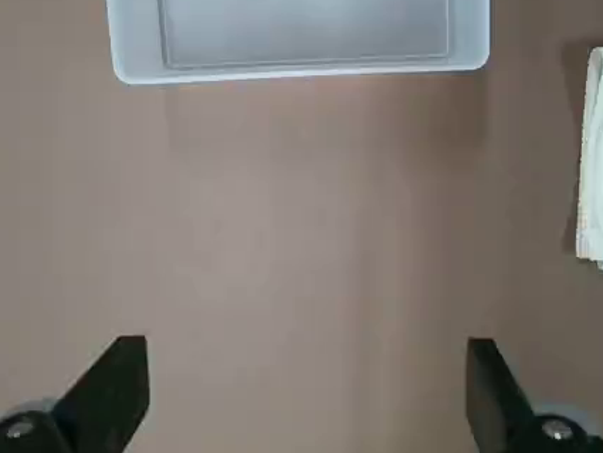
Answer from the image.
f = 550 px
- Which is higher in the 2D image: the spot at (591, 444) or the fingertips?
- the fingertips
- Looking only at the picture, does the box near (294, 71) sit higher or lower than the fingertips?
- higher
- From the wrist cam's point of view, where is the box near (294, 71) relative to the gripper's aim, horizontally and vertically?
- 37 mm left, then 92 mm up
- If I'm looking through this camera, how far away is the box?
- approximately 475 mm
